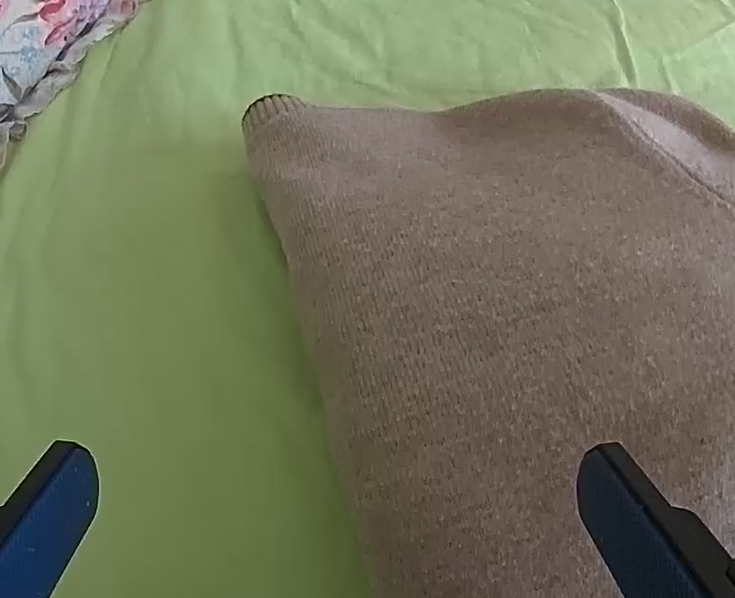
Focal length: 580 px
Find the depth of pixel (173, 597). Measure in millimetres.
185
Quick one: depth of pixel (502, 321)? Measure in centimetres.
18
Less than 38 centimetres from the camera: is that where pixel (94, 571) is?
yep
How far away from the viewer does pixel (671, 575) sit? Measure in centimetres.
7
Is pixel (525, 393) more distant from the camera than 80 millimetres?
yep
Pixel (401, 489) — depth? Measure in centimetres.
16
